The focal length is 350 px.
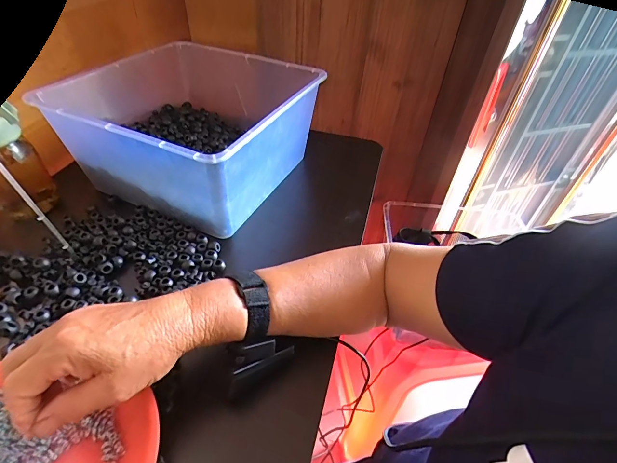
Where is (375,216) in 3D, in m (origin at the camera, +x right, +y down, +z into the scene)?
(0.190, -0.042, 0.981)

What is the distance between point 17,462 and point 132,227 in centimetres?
26.7

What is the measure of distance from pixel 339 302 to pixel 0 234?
17.98 inches

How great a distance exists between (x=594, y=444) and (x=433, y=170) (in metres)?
1.047

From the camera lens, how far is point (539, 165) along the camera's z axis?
2.690ft

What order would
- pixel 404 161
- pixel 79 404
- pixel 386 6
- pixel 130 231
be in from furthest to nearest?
pixel 404 161 → pixel 386 6 → pixel 130 231 → pixel 79 404

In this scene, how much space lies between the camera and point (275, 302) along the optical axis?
1.002 ft

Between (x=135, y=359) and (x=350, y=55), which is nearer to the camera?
(x=135, y=359)

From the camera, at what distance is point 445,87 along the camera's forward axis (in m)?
0.734

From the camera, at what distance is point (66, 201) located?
20.21 inches

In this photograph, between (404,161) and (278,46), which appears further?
(404,161)

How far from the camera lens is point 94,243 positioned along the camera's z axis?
0.420 metres

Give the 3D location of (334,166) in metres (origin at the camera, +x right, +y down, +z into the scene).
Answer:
(0.056, -0.142, 0.751)

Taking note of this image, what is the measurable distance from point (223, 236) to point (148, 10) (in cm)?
53.5

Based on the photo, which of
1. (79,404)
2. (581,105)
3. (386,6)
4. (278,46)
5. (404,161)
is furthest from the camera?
(404,161)

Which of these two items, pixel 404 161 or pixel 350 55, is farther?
pixel 404 161

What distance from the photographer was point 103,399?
9.39 inches

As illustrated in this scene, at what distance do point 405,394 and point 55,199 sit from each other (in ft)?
2.354

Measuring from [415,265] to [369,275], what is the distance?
0.046m

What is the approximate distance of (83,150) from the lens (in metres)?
0.461

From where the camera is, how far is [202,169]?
0.371 m

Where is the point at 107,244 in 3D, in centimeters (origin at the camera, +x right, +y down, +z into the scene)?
(-24.7, 1.6, 42.3)

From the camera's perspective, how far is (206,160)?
1.147 feet
